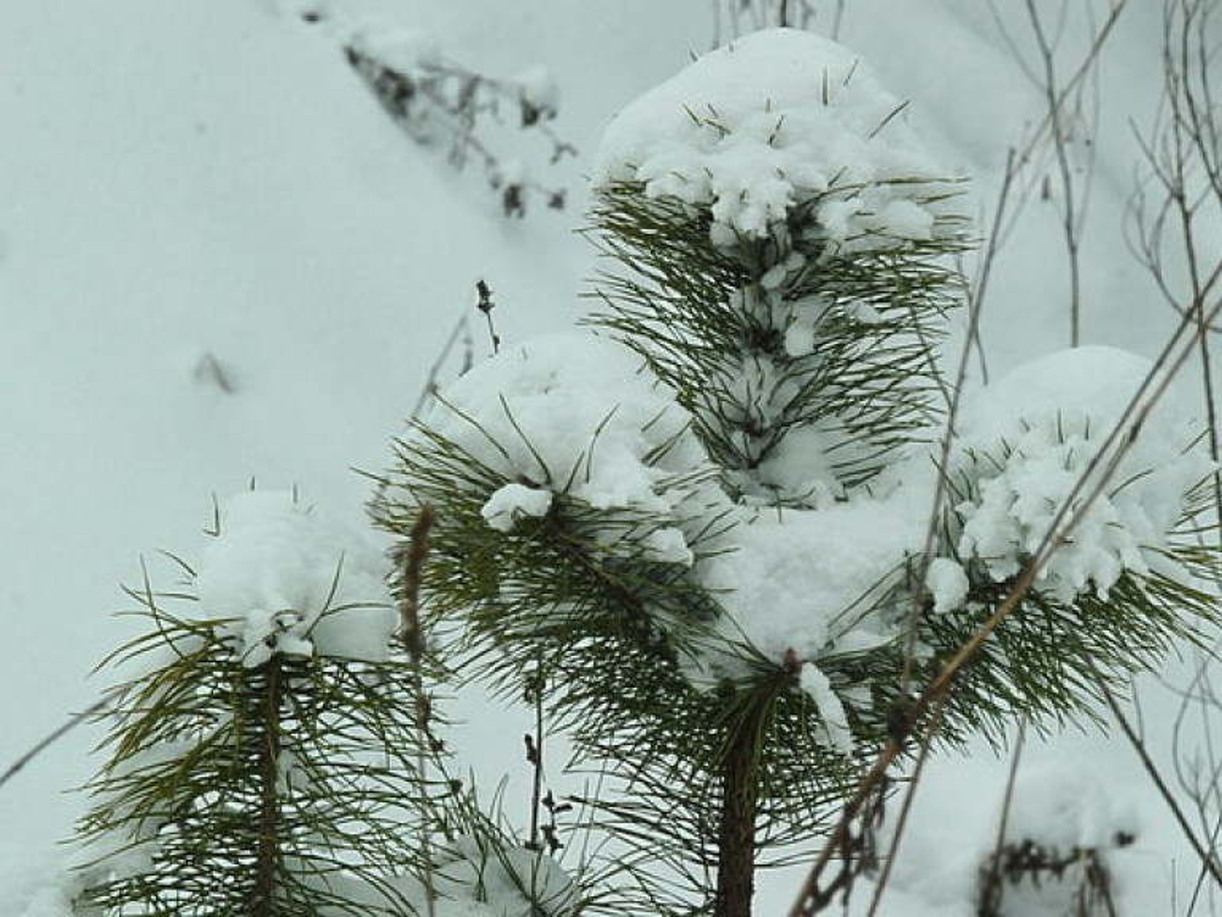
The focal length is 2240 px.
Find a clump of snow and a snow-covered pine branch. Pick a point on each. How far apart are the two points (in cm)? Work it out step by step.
Clump of snow: at (782, 147), depth: about 98.8 cm
Snow-covered pine branch: at (783, 483), depth: about 103.1 cm
Difference in the image plane: about 14.9 cm
Depth difference = 103.1 - 98.8 = 4.3 cm
Total distance = sqrt(difference in the image plane^2 + depth difference^2) = sqrt(14.9^2 + 4.3^2) = 15.5 cm
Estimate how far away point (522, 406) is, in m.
0.914
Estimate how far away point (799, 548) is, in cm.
96.6
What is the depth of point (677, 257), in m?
1.037
